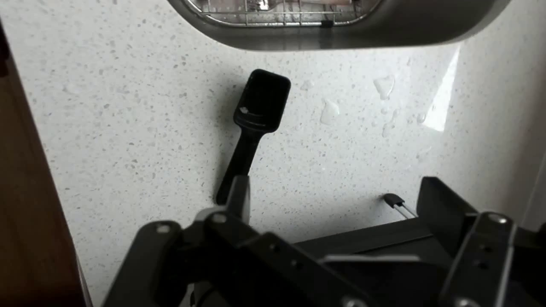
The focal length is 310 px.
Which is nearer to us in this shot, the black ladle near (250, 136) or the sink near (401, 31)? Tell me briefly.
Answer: The black ladle, it seems.
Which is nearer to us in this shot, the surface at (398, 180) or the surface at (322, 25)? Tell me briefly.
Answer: The surface at (398, 180), it seems.
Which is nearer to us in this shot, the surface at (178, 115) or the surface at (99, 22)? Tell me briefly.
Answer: The surface at (99, 22), it seems.
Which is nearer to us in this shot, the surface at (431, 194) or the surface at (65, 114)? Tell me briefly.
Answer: The surface at (431, 194), it seems.
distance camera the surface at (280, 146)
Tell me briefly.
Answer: It's roughly 33.3 cm from the lens.
